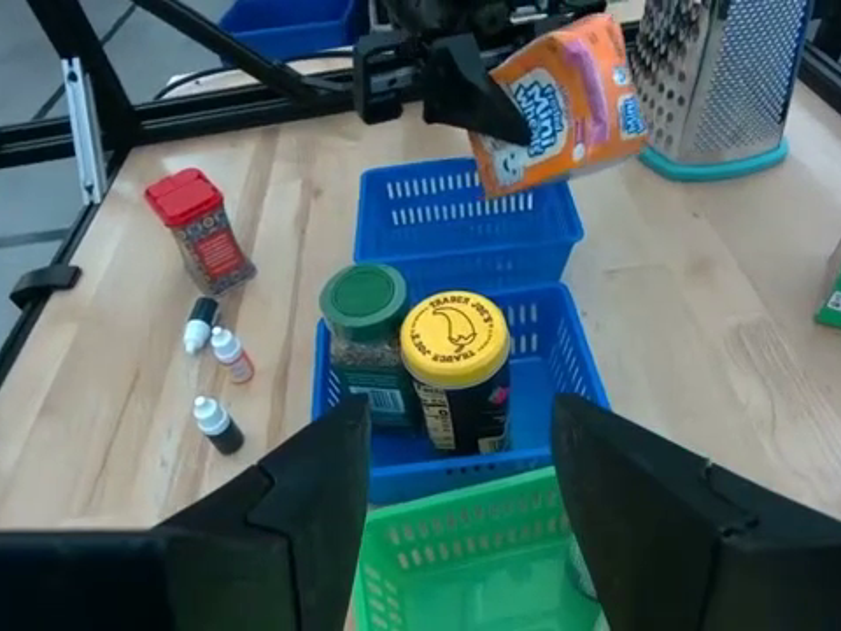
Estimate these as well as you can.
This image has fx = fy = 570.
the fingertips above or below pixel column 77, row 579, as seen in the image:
above
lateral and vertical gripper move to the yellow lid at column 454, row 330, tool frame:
1.1 cm to the right and 3.8 cm down
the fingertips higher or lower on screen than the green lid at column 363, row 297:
lower
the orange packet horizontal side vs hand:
right
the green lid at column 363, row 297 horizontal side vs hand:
left
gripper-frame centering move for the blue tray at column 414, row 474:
0.7 cm to the left and 10.8 cm down
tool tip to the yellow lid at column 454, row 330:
15.0 cm
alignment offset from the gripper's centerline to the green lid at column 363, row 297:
3.2 cm to the left and 3.2 cm down
